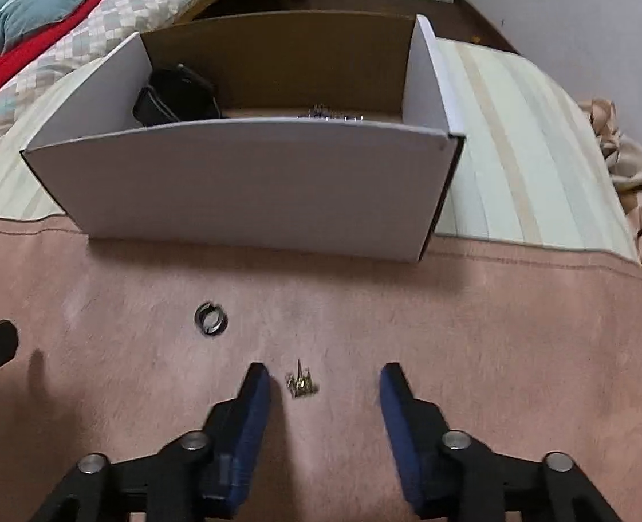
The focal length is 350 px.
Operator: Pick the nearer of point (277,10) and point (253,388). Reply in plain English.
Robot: point (253,388)
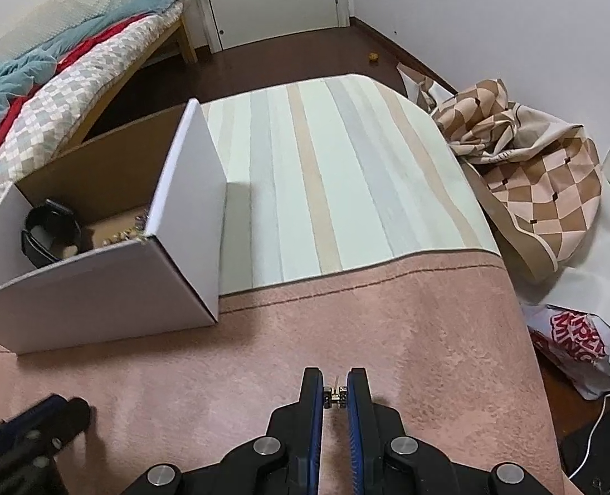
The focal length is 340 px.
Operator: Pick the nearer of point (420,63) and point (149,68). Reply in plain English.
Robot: point (420,63)
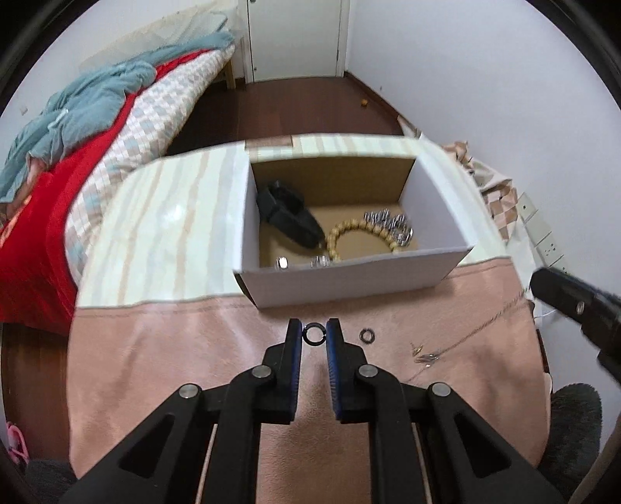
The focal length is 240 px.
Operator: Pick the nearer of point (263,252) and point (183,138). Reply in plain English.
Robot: point (263,252)
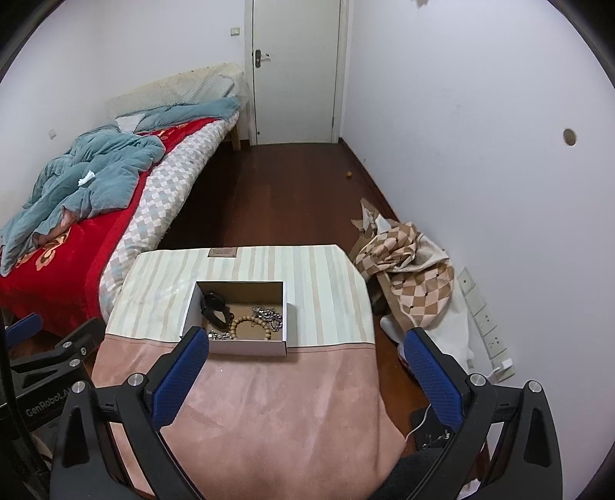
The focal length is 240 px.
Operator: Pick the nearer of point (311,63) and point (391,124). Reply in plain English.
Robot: point (391,124)
